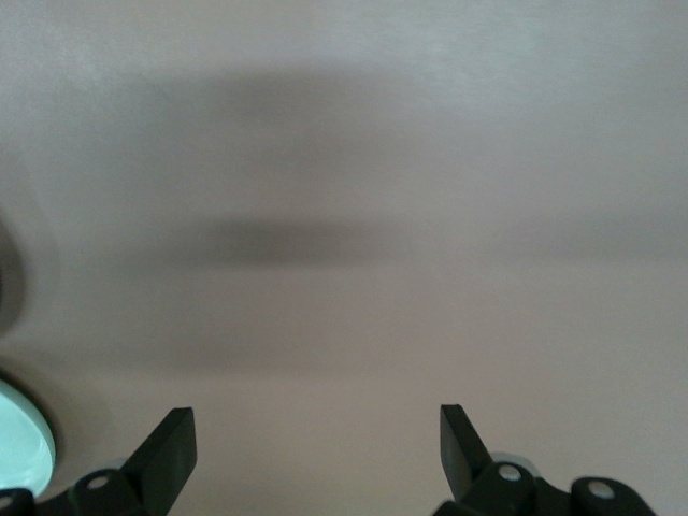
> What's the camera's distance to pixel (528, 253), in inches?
13.1 in
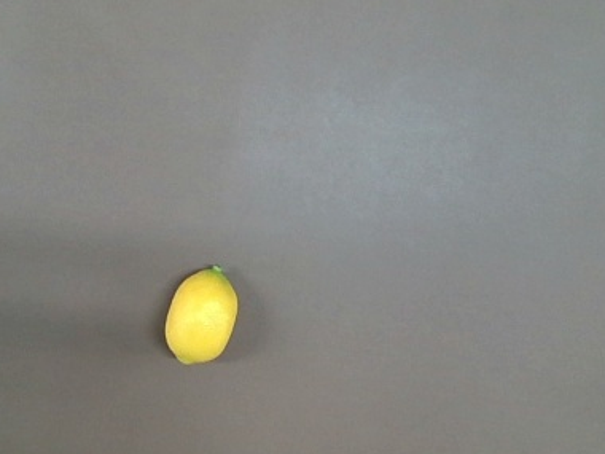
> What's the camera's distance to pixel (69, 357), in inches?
23.0 in
